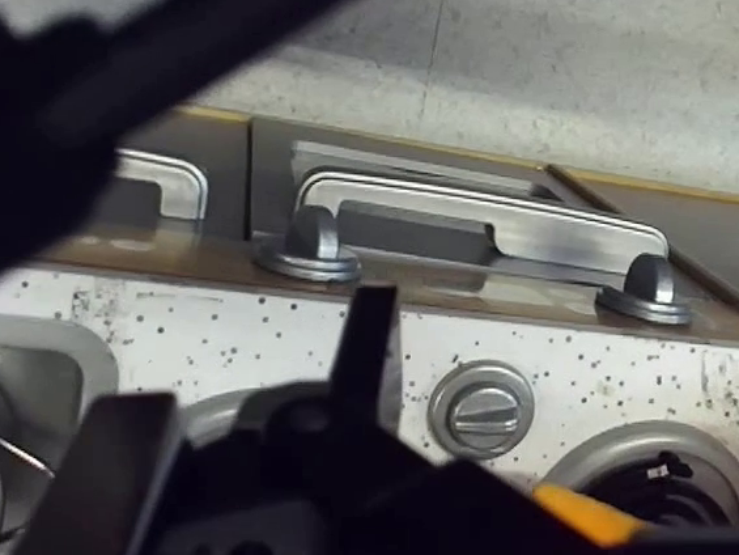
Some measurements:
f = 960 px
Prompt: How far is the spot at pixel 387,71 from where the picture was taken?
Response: 101 centimetres

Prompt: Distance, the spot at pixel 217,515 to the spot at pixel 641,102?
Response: 102 centimetres

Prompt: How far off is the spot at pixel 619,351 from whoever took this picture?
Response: 49 centimetres

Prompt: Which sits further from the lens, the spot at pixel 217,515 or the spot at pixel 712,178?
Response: the spot at pixel 712,178

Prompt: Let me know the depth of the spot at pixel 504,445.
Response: 49 centimetres

